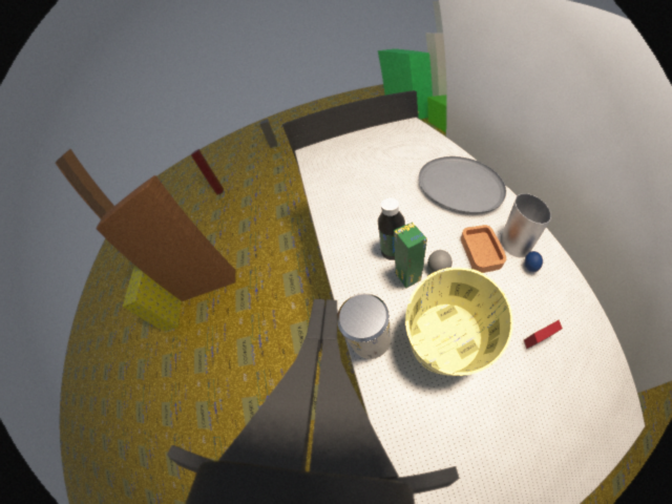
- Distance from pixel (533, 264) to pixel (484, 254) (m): 0.108 m
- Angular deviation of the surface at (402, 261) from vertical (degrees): 0°
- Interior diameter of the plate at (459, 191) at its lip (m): 0.243 m
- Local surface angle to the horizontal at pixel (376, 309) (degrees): 0°
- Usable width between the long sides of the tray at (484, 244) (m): 0.059 m
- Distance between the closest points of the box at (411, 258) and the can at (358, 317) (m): 0.082 m
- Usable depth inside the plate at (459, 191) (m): 0.013 m
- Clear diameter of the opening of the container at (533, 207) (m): 0.081 m
